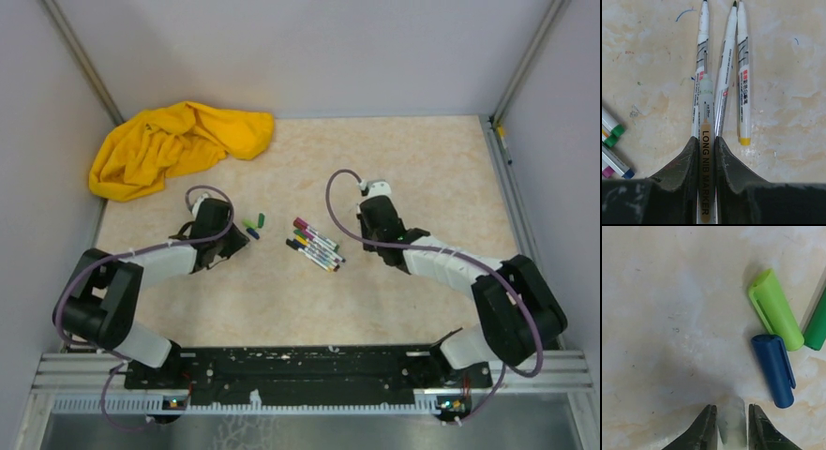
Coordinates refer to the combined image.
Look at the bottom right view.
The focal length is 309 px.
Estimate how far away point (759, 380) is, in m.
0.162
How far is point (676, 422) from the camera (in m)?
0.146
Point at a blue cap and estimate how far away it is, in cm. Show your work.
Location: (773, 369)
Edges: (763, 374), (790, 365)
Span in the image = sqrt((790 - 763)^2 + (374 - 365)^2) = 28 px
Real span: about 1.4 cm
Distance from the camera = focal length * real span / span in the image = 309 * 1.4 / 28 = 15.4 cm
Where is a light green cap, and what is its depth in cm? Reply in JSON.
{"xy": [776, 309], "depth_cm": 14.2}
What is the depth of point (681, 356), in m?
0.138
